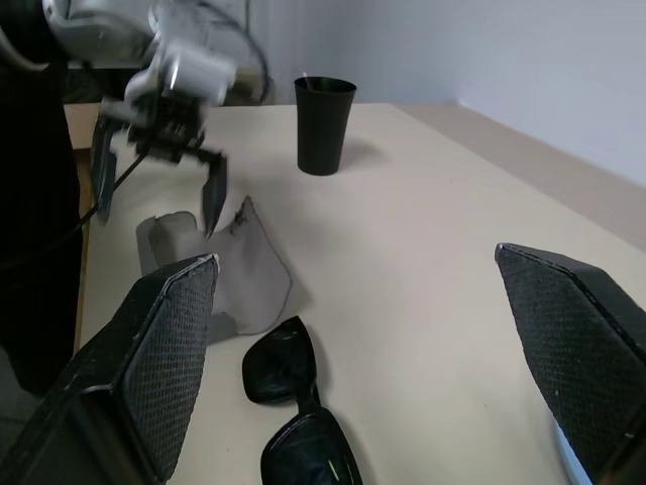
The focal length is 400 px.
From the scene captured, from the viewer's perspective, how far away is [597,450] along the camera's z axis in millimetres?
66

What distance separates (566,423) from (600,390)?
0.01m

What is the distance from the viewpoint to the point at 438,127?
791 millimetres

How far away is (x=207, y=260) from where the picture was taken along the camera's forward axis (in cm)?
9.8

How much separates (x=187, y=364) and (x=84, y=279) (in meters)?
0.33

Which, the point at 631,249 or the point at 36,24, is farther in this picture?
the point at 631,249

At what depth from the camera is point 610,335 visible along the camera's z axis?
0.06 m

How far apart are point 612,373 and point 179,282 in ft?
0.25

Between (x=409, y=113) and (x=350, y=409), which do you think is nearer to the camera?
(x=350, y=409)

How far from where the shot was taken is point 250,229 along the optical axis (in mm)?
426

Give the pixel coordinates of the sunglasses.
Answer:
[297,404]

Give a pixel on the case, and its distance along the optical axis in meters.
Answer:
(228,278), 0.364 meters

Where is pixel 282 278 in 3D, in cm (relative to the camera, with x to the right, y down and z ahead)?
(-3.4, 3.4, 37.0)

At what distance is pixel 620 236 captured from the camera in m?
0.49

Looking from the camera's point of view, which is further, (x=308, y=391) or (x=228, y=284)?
(x=228, y=284)

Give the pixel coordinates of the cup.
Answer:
(324, 125)

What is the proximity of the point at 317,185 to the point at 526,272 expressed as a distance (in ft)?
1.50

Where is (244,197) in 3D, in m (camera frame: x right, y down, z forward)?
(-0.090, -0.055, 0.484)

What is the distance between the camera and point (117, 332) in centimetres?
6.4

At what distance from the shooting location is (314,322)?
328 mm
